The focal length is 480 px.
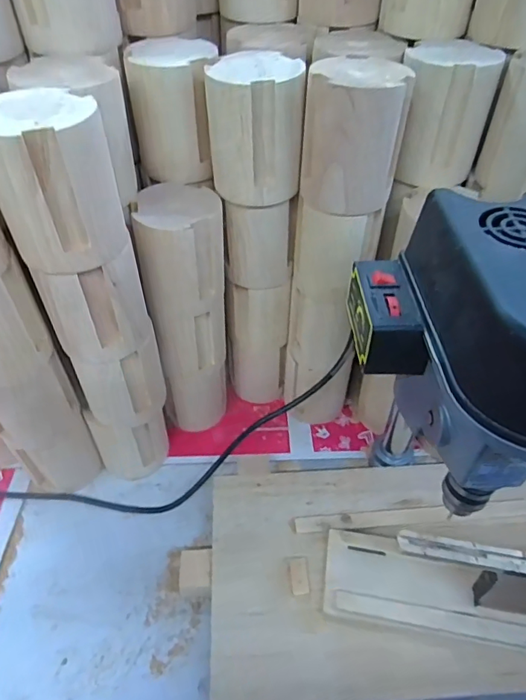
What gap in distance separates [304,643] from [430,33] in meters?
0.539

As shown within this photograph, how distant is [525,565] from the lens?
377 millimetres

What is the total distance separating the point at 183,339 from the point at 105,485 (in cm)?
20.8

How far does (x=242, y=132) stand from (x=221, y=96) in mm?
30

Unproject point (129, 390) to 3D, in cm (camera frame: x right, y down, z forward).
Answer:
(-12.5, 3.8, 45.1)

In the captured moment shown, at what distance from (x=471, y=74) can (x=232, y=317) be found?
316mm

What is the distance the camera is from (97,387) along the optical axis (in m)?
0.449

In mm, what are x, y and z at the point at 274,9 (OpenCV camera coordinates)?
(11, -321, 455)

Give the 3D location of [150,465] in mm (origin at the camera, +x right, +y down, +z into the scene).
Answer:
(-130, 134, 556)

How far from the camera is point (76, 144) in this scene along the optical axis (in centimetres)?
30.0

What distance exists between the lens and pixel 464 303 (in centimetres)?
26.4

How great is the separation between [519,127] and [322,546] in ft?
1.328

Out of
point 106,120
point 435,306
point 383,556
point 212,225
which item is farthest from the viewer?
point 383,556

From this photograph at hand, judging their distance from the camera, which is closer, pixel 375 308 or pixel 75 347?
pixel 375 308

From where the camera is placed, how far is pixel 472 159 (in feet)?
1.430

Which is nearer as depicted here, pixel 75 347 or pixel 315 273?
pixel 75 347

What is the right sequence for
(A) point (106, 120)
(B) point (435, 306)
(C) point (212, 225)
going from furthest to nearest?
1. (C) point (212, 225)
2. (A) point (106, 120)
3. (B) point (435, 306)

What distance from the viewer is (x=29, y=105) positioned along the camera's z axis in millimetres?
308

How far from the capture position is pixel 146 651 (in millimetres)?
437

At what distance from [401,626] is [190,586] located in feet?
0.634

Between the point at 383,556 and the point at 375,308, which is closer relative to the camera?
the point at 375,308

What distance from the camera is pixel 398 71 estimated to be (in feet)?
1.185

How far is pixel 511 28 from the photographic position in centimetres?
38.5
